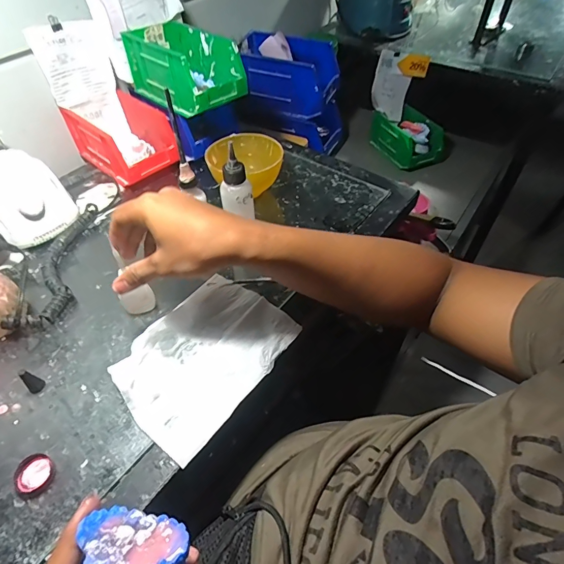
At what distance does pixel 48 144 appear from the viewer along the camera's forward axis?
24.04 inches

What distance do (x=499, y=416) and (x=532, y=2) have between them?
134.2 cm

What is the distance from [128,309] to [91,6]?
0.442 m

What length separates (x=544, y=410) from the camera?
0.247 metres

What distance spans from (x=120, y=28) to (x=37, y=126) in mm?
197

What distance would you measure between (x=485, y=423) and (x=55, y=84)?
27.04 inches

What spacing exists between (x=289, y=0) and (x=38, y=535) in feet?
3.614

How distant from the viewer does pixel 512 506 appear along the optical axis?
0.697 feet

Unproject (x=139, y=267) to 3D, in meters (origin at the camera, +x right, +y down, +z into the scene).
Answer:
(-0.135, -0.014, 0.359)

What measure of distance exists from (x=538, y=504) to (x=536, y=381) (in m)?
0.095

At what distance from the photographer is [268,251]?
338 mm

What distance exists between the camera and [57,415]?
36.3 cm

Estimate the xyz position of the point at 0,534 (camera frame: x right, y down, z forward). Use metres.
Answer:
(-0.225, 0.202, 0.302)

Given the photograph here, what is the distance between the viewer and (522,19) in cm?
108.8

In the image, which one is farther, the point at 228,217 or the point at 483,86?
the point at 483,86

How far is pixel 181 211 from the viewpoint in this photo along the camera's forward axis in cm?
33.7

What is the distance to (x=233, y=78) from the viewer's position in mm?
566

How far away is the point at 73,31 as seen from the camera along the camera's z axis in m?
0.556

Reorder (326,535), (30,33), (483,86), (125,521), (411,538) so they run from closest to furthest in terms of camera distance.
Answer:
(125,521) → (411,538) → (326,535) → (30,33) → (483,86)

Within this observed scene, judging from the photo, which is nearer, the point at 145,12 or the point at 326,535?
the point at 326,535

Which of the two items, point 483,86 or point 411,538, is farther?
point 483,86

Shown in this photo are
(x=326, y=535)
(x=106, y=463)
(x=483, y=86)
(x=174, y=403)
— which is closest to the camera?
(x=326, y=535)

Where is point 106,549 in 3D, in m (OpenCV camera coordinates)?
(-0.100, 0.152, 0.215)
